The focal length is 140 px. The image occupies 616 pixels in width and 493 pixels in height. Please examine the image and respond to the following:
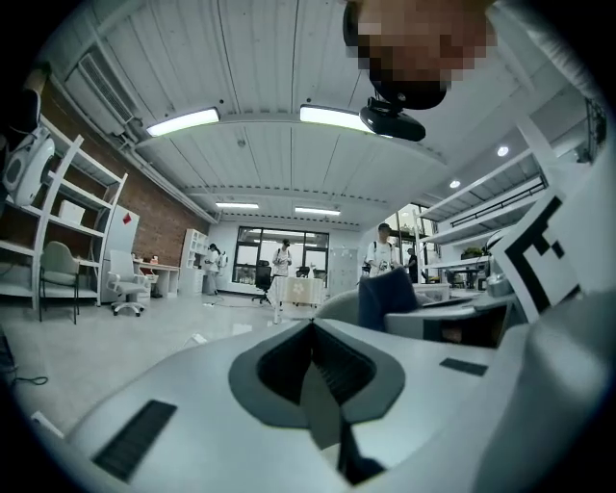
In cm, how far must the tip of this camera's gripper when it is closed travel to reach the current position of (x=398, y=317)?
8.4

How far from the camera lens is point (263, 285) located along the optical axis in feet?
13.212

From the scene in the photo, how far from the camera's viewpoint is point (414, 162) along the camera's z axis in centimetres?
209.9

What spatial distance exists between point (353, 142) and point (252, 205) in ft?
9.128

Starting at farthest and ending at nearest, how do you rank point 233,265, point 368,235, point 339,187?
1. point 368,235
2. point 233,265
3. point 339,187

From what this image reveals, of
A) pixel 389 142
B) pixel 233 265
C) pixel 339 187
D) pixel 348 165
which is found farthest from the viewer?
pixel 233 265

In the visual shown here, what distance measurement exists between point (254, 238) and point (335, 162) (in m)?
3.741

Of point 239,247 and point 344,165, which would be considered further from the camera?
point 239,247

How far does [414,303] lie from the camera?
0.132 metres

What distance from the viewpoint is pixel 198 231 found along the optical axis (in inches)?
169.55

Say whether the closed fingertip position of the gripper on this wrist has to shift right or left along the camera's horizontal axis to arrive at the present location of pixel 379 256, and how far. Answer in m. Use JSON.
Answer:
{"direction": "right", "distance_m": 1.070}

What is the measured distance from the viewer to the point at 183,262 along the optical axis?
345.2 centimetres

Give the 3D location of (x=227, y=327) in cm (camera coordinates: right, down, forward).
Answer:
(-116.3, 116.0, 176.4)

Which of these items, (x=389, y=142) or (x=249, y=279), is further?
(x=249, y=279)

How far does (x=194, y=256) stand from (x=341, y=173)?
15.695ft

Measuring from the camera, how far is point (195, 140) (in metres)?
1.811

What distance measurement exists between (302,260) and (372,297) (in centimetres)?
501.0

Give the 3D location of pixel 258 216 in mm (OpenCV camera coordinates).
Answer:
(-1852, -1139, 5108)

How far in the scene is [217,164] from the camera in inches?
98.49

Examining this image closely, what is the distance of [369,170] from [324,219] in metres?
2.688

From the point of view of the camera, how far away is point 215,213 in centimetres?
473.8

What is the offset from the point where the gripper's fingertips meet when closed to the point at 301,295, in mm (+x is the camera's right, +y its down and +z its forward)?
(-124, 731, 2184)

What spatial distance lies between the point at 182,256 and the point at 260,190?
3.042 metres

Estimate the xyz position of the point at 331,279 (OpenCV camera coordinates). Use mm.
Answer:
(770, 1109, 4814)

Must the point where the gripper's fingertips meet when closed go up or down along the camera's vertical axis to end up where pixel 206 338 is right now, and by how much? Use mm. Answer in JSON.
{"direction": "down", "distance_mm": 1013}

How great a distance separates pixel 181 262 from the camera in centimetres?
344.2

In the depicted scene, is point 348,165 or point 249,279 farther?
point 249,279
